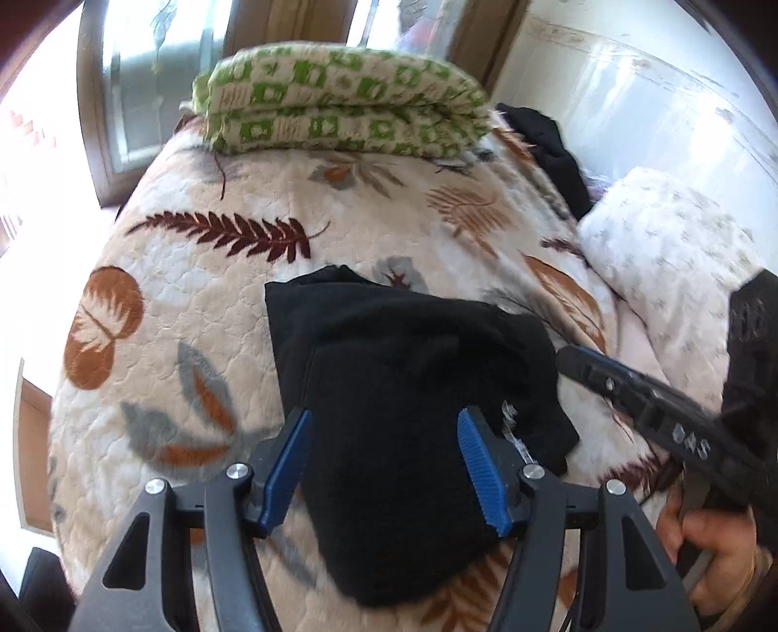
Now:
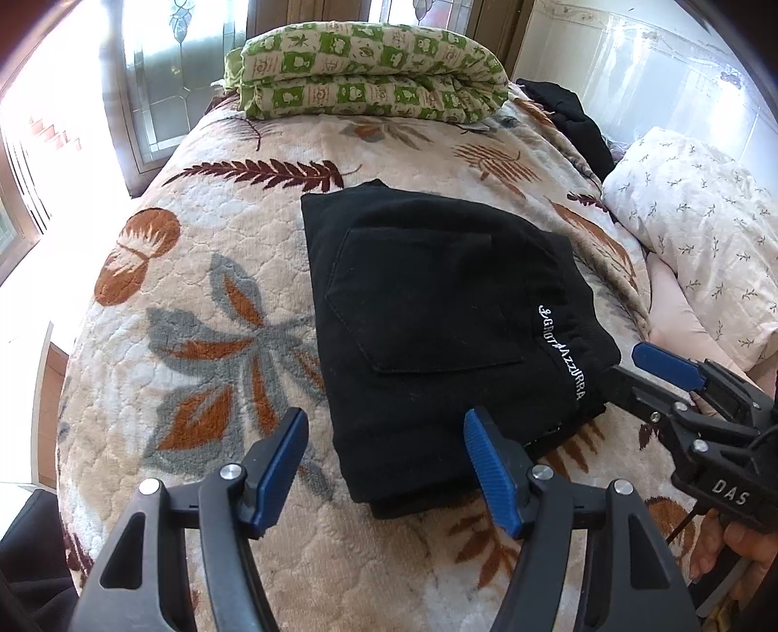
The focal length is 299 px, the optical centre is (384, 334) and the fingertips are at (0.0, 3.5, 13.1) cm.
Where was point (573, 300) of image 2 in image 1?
[536, 393]
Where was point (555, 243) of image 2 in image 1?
[523, 331]
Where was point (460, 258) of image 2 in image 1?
[427, 366]
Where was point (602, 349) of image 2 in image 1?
[560, 438]
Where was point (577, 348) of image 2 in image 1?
[537, 440]
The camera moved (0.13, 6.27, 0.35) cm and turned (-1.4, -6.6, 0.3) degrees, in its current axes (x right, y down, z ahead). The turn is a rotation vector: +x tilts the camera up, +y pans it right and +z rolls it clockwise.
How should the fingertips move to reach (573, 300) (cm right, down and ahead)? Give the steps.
Same point in image 1: (536, 393)
Lens distortion: too large to triangulate
Estimated depth: about 17.9 cm
Right of the camera: about 13.3 cm
Down from the camera: about -2.4 cm
Offset = (right, down, depth) - fingertips = (13.3, -2.4, 17.9) - (0.0, 3.5, 13.1) = (13.3, -5.9, 4.8) cm
If I closed now, would that point be between the fingertips? no
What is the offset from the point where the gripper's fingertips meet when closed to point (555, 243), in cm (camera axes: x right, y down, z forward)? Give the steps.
Same point in image 1: (523, 331)
Lens distortion: too large to triangulate
Estimated depth: about 19.4 cm
Right of the camera: about 13.1 cm
Down from the camera: about -7.0 cm
Offset = (right, down, depth) - fingertips = (13.1, -7.0, 19.4) - (0.0, 3.5, 13.1) = (13.1, -10.5, 6.3) cm
If I closed now, would that point be between the fingertips? no
